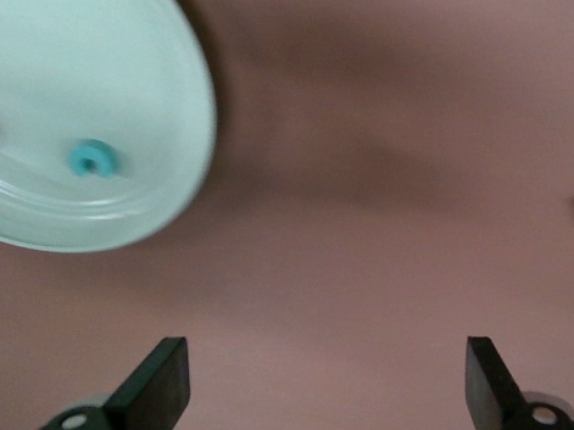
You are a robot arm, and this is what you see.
distance gripper fingertips→the green plate at (82, 48) (inches)?
~8.0 inches.
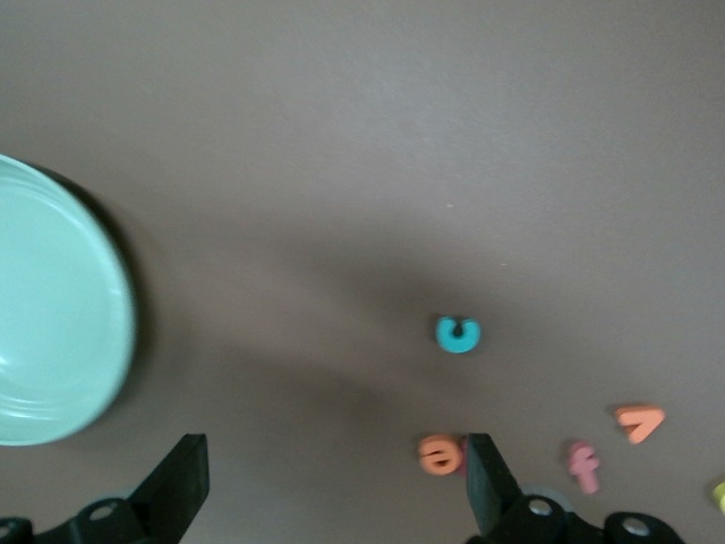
distance gripper fingertips→the green plate at (66, 300) (inches)?
~9.6 inches.
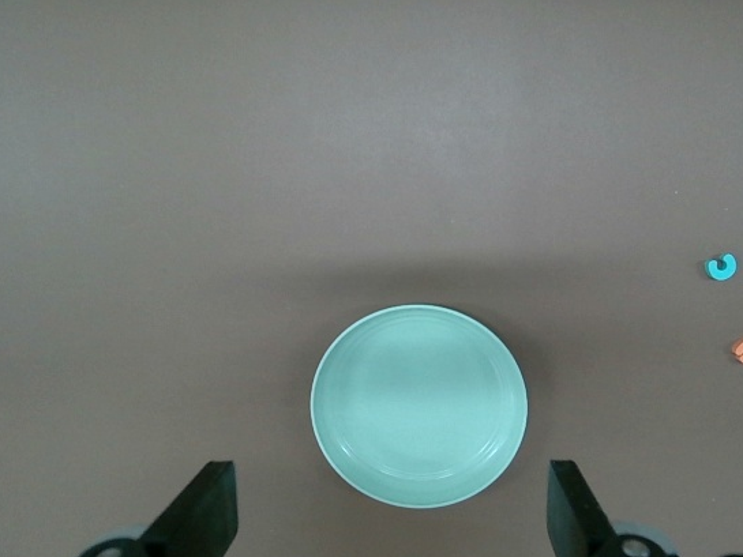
distance gripper fingertips→the green plate at (417, 395) (inches)?
~13.4 inches.
